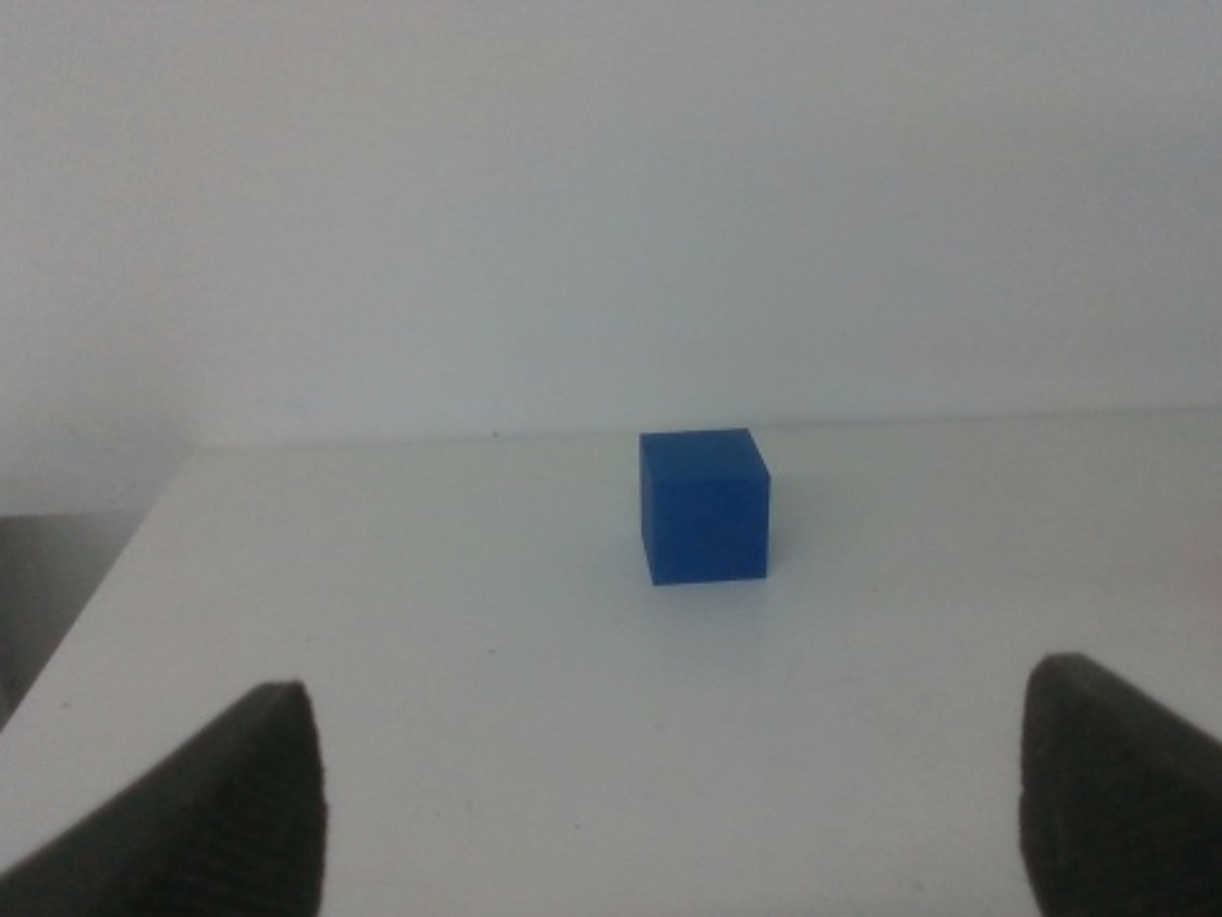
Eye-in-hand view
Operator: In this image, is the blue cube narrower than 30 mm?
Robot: No.
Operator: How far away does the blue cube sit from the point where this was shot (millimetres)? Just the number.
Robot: 488
